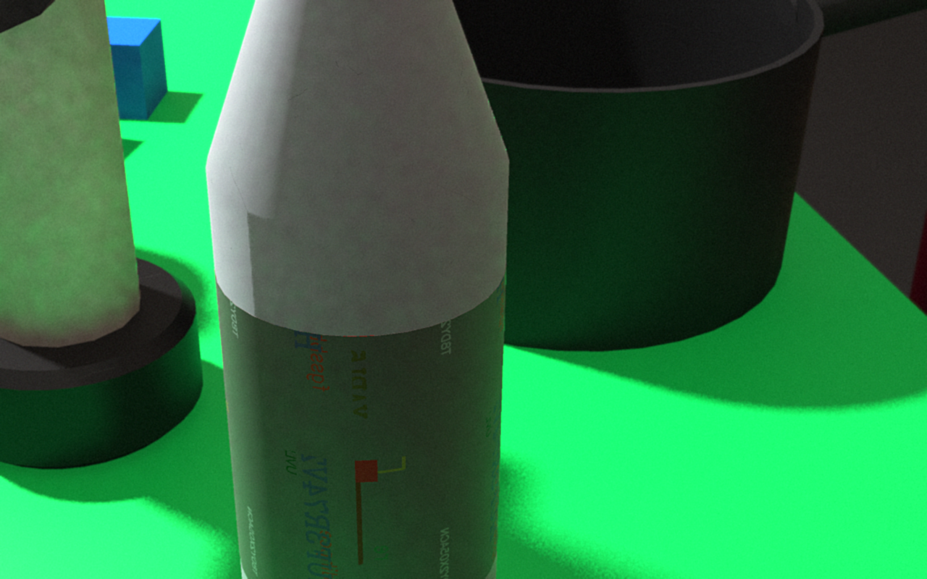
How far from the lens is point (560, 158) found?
43.6 cm

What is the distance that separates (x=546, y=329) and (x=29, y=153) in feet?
0.590

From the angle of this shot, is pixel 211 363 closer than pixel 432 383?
No

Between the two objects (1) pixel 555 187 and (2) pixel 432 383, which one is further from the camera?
(1) pixel 555 187

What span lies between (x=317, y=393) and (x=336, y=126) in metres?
0.054

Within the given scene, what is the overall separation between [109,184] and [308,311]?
0.512 ft

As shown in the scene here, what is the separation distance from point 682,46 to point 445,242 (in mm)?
339

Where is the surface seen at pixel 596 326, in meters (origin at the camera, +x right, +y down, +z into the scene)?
(0.045, 0.012, 0.468)

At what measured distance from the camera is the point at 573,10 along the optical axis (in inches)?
22.92

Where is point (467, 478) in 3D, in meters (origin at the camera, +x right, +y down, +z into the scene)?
(0.001, 0.040, 0.293)

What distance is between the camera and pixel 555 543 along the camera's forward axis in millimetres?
388

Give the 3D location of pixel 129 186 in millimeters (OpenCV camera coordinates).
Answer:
(-139, -43, 580)

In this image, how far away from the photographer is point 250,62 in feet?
0.842

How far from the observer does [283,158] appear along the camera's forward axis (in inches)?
9.94

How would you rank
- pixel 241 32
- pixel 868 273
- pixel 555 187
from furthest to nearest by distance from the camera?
pixel 241 32 → pixel 868 273 → pixel 555 187

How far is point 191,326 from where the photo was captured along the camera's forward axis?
1.397ft

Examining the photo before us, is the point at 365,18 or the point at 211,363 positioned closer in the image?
the point at 365,18

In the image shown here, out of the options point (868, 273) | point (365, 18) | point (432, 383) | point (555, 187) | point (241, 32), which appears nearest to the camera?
point (365, 18)

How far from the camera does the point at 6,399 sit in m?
0.397

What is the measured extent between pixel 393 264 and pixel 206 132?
0.391m

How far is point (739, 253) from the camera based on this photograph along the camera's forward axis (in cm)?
47.6

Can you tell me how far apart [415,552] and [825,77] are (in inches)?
98.53

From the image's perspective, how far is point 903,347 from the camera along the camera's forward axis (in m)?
0.478
